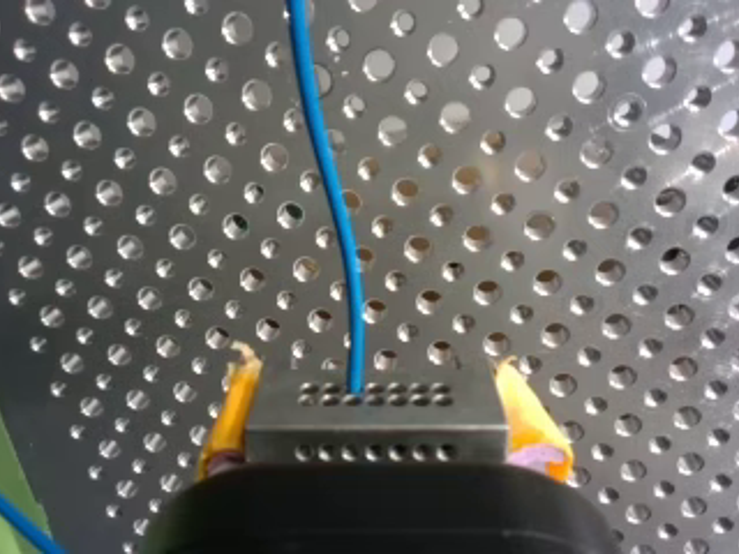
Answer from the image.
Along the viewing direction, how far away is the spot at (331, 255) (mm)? 240 mm
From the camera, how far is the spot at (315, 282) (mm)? 244 mm
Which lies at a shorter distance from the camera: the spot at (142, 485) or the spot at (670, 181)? the spot at (670, 181)
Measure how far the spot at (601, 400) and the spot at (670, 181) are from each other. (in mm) 83 mm
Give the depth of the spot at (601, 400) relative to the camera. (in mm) 253 mm
